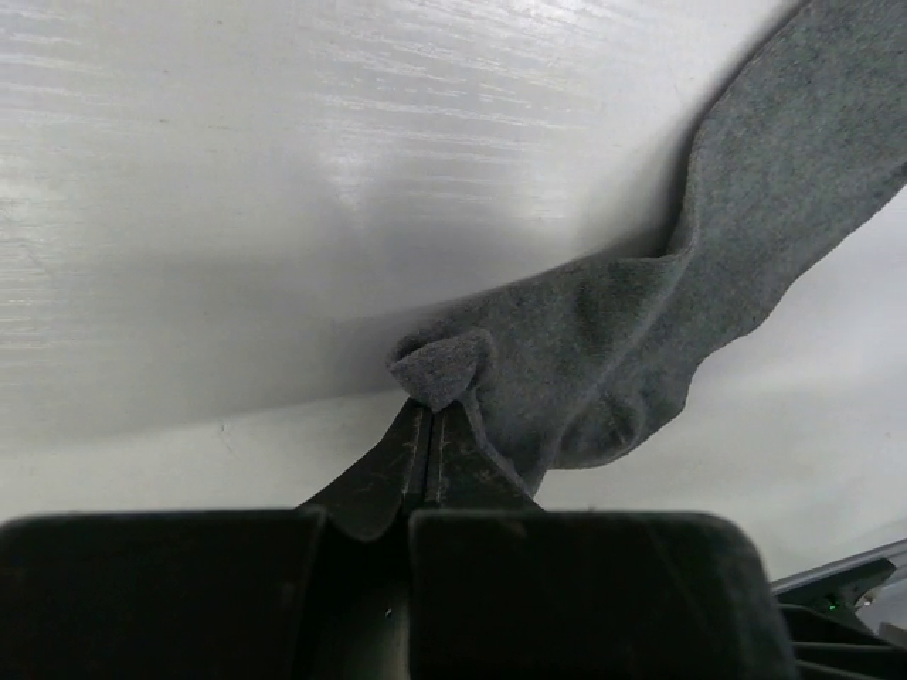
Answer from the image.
| the grey sock at (569, 361) horizontal side vs hand | right |
| forward gap from the fingertips along the gripper's axis to the grey sock at (569, 361) | 2.3 cm |
